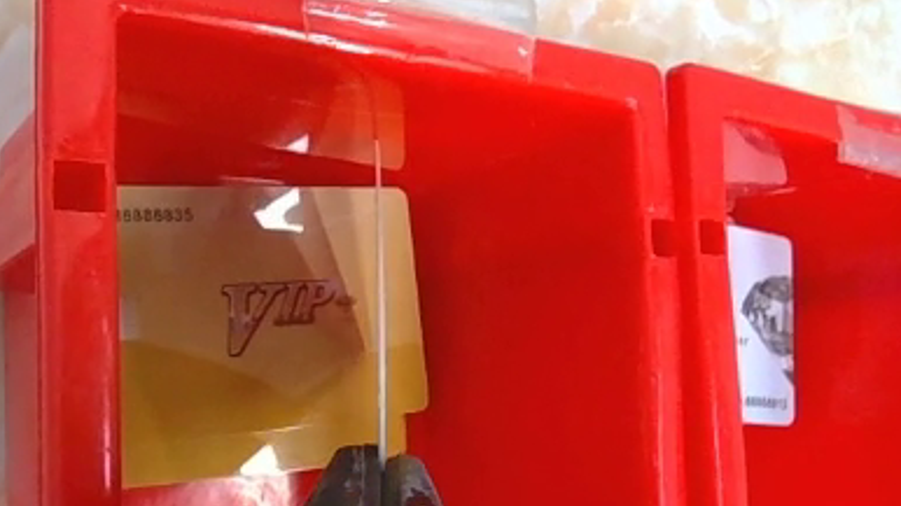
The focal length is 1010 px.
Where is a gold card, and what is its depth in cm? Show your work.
Position in the image: (260, 271)
Edges: (270, 184), (275, 471)
Apparent size = √((275 − 270)² + (471 − 184)²) = 287 px
Real size ≈ 5.6 cm
Distance = focal length × real size / apparent size = 1010 × 5.6 / 287 = 19.7 cm
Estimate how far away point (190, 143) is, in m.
0.184
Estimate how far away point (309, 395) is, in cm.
19.8
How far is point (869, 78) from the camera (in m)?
0.365
